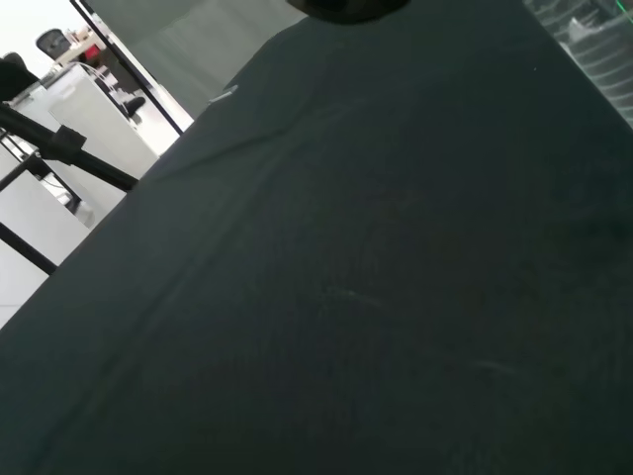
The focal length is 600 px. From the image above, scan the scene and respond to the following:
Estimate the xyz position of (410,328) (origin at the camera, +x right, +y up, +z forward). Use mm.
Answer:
(37, -36, 245)

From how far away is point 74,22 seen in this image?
5.81 meters

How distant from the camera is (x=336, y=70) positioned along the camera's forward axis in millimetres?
559

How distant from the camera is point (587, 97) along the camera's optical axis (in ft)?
0.98

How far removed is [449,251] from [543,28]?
19.8cm

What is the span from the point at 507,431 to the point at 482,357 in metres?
0.03

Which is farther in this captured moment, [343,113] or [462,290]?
[343,113]

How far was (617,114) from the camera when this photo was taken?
0.898 feet

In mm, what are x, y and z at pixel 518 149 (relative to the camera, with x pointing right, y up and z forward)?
(98, 43, 297)

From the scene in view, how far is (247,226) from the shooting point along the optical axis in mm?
410

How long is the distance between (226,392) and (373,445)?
9.3cm

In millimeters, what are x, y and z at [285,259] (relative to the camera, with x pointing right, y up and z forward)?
(-19, -12, 346)

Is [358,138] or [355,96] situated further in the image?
[355,96]

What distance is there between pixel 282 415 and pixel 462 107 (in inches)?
8.48

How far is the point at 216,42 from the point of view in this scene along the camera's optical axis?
6.582 ft

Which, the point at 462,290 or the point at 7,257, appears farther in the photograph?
the point at 7,257

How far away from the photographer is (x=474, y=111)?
0.35 m

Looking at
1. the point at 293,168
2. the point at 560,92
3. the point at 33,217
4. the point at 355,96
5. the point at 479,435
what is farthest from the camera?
the point at 33,217

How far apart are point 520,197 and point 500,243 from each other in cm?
2.9

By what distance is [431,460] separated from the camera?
19.4cm

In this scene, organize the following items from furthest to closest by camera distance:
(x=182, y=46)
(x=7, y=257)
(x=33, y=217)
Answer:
(x=33, y=217) > (x=182, y=46) > (x=7, y=257)

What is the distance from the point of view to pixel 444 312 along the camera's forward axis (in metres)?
0.24

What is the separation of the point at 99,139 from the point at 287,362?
2312mm
